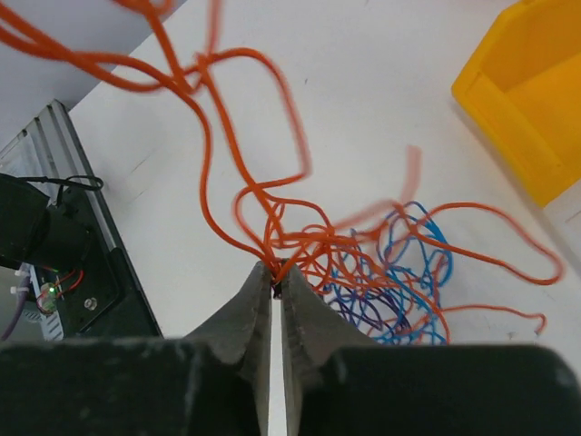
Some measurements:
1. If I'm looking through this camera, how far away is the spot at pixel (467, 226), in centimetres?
30.3 cm
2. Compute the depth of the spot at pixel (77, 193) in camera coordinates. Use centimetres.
49.9 cm
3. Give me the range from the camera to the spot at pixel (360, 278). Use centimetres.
31.6 cm
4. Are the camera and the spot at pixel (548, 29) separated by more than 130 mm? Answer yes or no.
Yes
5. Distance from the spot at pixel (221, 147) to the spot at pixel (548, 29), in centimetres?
30.9 cm
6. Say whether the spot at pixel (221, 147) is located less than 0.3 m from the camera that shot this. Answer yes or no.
No
